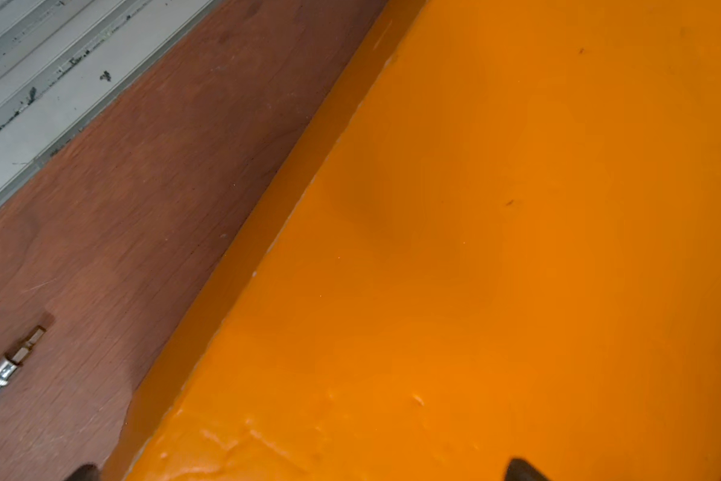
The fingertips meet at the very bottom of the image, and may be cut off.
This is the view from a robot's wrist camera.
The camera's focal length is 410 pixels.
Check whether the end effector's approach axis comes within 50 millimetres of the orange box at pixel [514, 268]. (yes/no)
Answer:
No.
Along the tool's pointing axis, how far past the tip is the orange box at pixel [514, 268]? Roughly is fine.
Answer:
7 centimetres.
